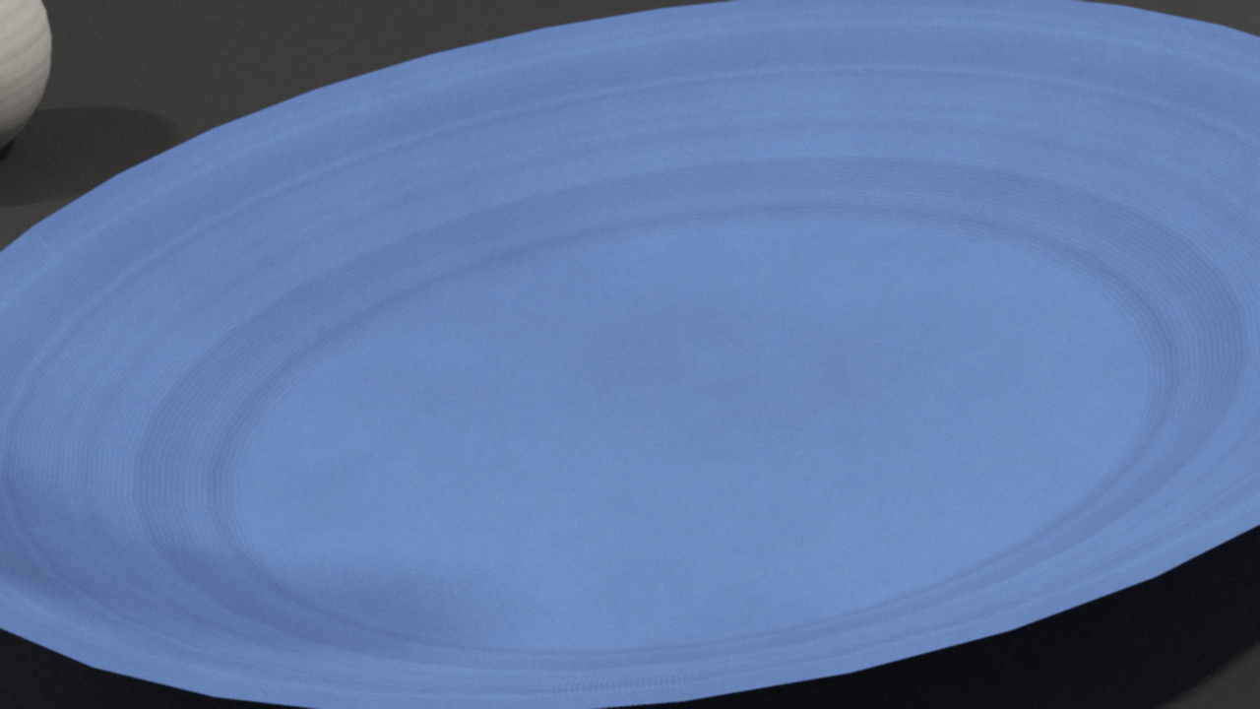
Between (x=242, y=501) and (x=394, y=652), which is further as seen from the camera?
(x=242, y=501)

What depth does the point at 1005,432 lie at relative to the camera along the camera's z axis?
0.585 meters

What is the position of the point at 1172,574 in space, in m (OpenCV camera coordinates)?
(0.070, 0.028, 0.551)

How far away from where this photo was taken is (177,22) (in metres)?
0.793

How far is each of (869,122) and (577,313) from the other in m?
0.062

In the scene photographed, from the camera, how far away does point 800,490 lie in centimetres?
57.8

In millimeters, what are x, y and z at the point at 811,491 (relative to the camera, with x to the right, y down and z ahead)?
(25, 19, 578)

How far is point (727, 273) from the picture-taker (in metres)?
0.646

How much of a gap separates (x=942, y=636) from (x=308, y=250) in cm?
18.9

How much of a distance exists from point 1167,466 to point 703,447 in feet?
0.227

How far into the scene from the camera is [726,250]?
65.4 cm

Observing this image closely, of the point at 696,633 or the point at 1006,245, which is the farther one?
the point at 1006,245

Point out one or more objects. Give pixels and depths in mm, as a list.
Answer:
- plate [645, 357]: 623 mm

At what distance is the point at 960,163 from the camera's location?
658mm

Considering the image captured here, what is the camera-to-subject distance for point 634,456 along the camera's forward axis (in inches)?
23.43

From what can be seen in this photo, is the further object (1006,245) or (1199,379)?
(1006,245)

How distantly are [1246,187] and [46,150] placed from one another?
22.7 cm

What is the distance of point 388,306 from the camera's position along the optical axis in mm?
651
